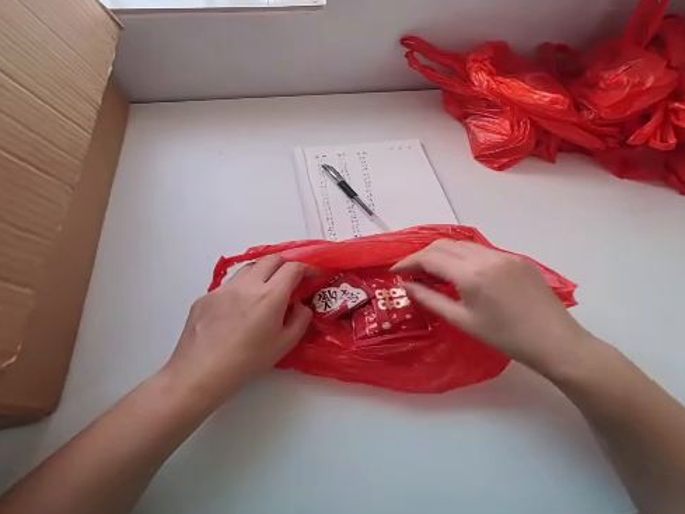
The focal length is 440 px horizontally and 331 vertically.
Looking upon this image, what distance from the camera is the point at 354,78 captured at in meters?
0.580

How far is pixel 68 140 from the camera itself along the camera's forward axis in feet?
1.024

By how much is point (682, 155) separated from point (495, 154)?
215 mm

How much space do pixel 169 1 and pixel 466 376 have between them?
0.694 m

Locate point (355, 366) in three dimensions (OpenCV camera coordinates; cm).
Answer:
(1.1, 10.6, 36.7)

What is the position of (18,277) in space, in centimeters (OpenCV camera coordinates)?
(-17.8, 1.3, 26.3)

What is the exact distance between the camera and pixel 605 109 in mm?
440

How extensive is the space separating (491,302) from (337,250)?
158mm

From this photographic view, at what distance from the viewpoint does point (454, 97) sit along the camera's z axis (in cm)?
53.7

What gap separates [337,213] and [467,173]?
8.86 inches

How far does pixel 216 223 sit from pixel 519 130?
1.443ft

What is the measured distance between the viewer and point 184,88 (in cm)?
61.4

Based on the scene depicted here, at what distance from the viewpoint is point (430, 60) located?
0.492 m

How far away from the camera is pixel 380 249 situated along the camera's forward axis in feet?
1.328

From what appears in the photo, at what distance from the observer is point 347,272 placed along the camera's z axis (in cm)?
41.2

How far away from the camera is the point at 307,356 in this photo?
0.367 metres

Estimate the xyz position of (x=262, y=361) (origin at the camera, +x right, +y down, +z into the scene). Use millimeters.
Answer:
(-53, 90, 333)
